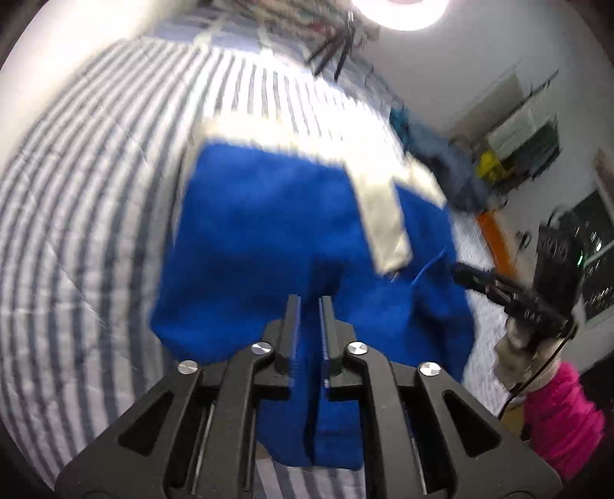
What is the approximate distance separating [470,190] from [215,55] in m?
0.59

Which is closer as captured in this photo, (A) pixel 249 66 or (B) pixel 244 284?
(B) pixel 244 284

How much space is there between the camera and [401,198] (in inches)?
8.44

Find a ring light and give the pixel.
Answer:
(399, 15)

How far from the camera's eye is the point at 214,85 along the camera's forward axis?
251 millimetres

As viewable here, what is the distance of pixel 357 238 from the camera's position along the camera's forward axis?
163 millimetres

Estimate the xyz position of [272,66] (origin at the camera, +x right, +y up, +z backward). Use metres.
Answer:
(-0.067, 0.355, -0.369)

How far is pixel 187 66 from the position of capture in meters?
0.24

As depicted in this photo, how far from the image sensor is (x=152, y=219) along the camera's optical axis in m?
0.14

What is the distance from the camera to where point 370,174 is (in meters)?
0.20

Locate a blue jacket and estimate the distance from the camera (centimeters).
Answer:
(269, 237), 12.3 centimeters

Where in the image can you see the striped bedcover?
(76, 192)

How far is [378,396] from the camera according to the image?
53 millimetres

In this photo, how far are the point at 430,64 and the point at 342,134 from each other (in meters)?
1.73

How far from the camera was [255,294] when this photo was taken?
11.6 centimetres

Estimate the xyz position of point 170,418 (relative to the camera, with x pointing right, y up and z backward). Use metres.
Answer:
(-0.035, -0.045, -0.041)

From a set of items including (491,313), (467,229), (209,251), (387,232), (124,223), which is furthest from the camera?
(467,229)

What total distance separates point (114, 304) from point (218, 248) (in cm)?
8.5

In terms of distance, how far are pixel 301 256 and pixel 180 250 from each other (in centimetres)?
6.4

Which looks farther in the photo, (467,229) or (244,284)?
(467,229)
